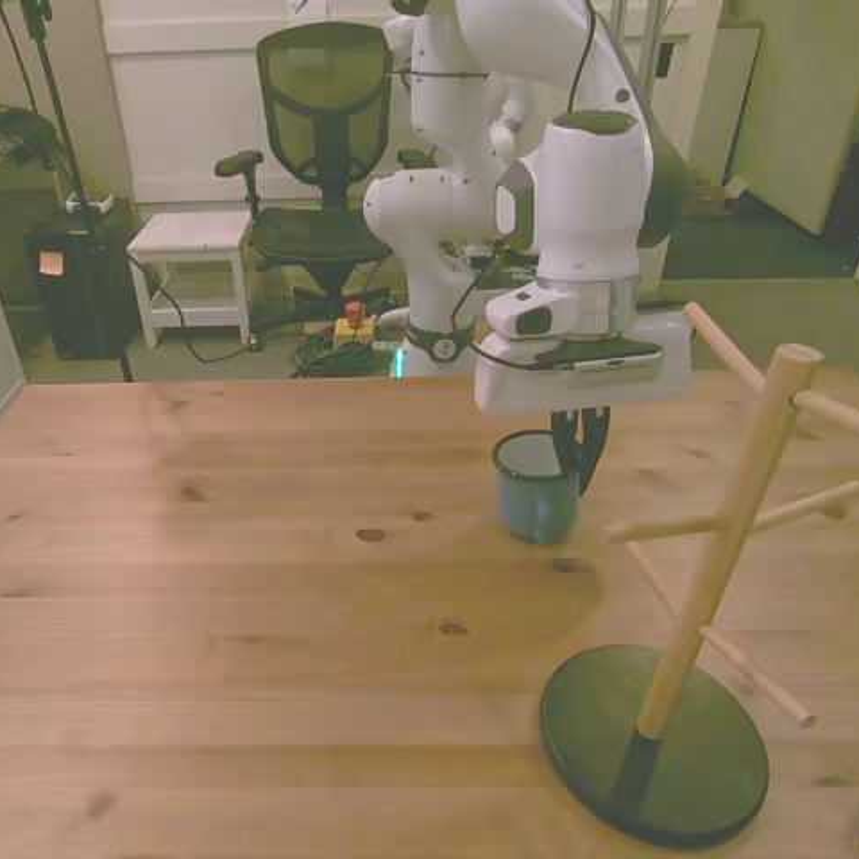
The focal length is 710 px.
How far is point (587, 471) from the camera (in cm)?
69.2
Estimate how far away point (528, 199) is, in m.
0.628
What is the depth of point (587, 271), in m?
0.590
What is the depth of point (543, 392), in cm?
65.0
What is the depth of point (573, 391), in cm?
65.2
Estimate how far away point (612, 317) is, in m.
0.602
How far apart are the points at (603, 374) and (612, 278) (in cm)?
9.3
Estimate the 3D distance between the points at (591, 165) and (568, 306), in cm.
11.3
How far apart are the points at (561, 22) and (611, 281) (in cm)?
29.9
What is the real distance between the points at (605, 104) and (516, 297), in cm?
24.0
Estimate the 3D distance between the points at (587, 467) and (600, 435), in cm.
3.5
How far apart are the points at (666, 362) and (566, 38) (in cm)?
34.0
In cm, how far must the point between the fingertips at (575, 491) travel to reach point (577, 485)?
1.6
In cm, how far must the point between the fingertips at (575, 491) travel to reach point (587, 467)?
3.3
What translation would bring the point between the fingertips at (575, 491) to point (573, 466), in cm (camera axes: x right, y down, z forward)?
-0.9, -2.6, -2.3
